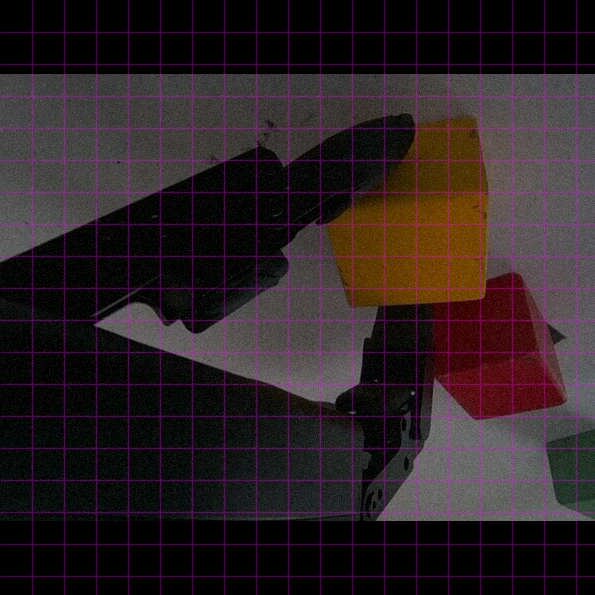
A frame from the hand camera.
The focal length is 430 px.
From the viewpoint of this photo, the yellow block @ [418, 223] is 126 mm away.
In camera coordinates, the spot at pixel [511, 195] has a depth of 166 mm.
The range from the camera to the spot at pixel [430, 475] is 384 mm.
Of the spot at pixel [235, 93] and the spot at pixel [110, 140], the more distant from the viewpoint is the spot at pixel [110, 140].
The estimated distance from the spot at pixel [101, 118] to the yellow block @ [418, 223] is 131 mm.
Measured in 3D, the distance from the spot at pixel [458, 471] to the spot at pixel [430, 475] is 27 mm.
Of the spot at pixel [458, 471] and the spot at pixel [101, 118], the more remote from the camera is the spot at pixel [458, 471].
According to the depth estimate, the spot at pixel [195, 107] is 165 mm from the camera.
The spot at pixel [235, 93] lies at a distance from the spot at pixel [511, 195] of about 112 mm.
